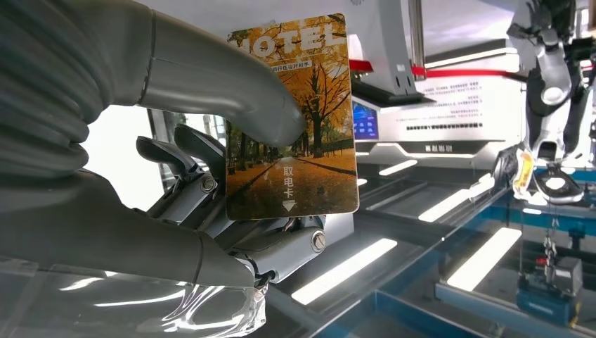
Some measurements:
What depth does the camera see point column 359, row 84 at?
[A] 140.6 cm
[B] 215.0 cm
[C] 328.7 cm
[A] 140.6 cm

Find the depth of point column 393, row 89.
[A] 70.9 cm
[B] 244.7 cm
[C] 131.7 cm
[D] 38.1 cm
[C] 131.7 cm

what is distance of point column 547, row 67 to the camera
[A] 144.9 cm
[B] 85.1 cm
[A] 144.9 cm

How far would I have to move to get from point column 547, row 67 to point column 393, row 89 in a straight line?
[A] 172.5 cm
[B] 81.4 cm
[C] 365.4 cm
[B] 81.4 cm

